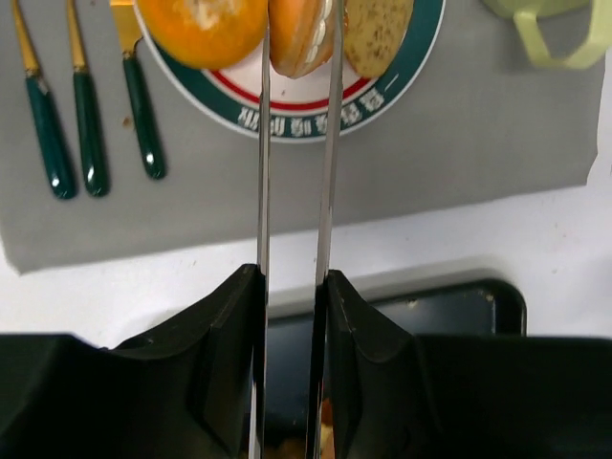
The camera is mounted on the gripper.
### The plate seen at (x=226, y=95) vs. the bread slice seen at (x=379, y=23) — which is nearer the gripper?
A: the plate
B: the bread slice
A: the plate

